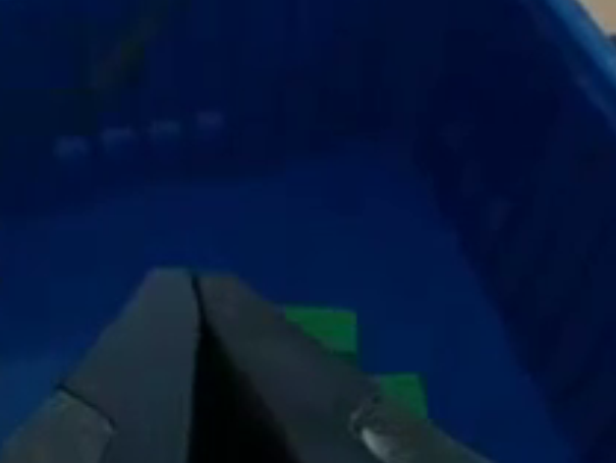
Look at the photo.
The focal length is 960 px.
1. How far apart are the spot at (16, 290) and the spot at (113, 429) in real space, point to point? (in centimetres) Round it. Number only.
57
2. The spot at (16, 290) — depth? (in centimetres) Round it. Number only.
61
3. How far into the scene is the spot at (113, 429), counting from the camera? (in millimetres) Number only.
69
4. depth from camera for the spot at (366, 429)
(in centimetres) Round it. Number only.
7
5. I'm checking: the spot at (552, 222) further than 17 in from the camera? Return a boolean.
True
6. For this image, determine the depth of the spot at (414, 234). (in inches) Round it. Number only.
27
